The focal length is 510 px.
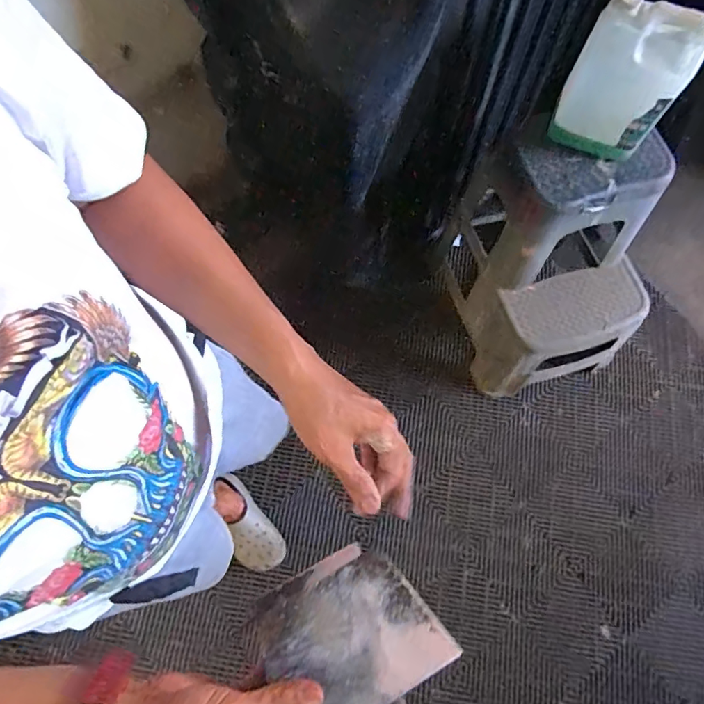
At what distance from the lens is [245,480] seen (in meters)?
1.435

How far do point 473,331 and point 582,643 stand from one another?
84.3cm

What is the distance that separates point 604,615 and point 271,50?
1532mm

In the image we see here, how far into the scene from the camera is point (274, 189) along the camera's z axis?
1389 millimetres

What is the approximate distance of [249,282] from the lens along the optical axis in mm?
435

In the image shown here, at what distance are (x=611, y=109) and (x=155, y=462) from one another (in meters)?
1.018

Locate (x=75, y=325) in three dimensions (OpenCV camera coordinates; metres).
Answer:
(-0.149, -0.014, 0.274)

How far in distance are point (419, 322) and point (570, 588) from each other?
2.702 feet

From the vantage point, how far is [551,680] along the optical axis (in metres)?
1.241

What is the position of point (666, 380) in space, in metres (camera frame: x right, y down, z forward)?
(0.952, 0.087, 1.547)

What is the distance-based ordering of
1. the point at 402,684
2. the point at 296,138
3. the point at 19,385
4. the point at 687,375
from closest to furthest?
the point at 19,385 < the point at 402,684 < the point at 296,138 < the point at 687,375

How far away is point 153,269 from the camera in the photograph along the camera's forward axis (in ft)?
1.324

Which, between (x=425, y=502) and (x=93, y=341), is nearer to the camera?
(x=93, y=341)

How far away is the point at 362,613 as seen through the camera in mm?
405

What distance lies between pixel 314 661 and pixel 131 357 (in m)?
0.265

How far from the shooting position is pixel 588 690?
4.028 feet

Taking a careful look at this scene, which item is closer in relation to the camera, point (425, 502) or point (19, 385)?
point (19, 385)

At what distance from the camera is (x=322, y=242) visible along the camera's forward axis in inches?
60.36

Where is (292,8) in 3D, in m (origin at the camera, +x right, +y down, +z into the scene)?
(-0.106, -0.614, 0.912)

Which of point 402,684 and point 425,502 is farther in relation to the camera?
point 425,502

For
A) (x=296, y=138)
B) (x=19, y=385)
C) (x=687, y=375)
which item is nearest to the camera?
(x=19, y=385)

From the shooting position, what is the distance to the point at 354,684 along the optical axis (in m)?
0.381

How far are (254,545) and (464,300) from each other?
34.31 inches
